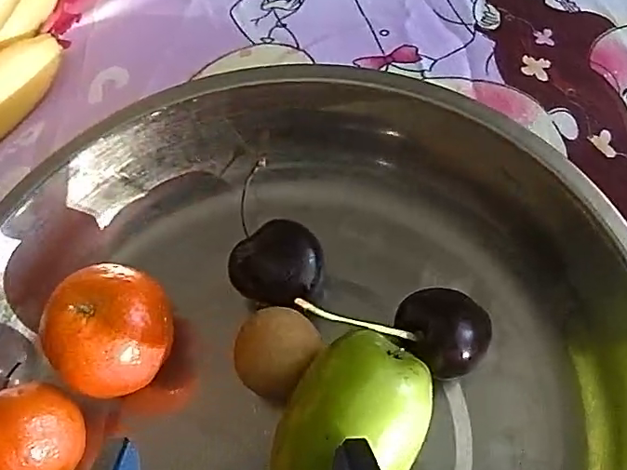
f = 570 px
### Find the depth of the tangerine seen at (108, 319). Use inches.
6.2 inches

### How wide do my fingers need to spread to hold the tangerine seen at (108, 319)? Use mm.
38 millimetres

